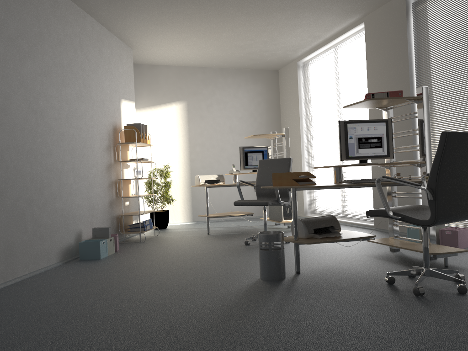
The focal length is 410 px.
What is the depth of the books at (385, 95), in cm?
384.1
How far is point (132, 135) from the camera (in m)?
5.78
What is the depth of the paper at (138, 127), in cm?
585.4
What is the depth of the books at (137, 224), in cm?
587.8
